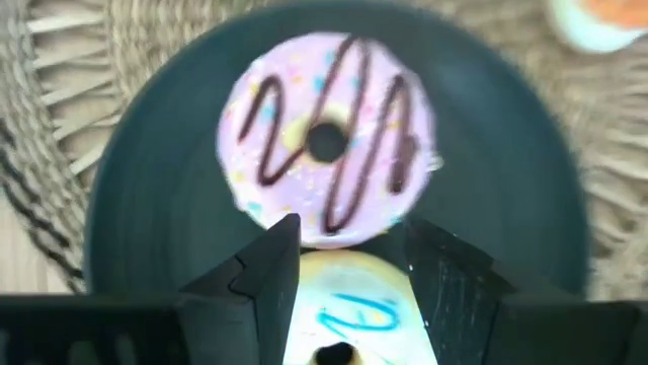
Scanning the photo from top to bottom, do you reach the pink donut at (326, 139) after the cream donut at (346, 314)?
Options: no | yes
no

A scan reads the image's pixels row by row starting from the bottom. Which does it reach first, the pink donut at (326, 139) or the cream donut at (346, 314)?
Options: the pink donut | the cream donut
the cream donut

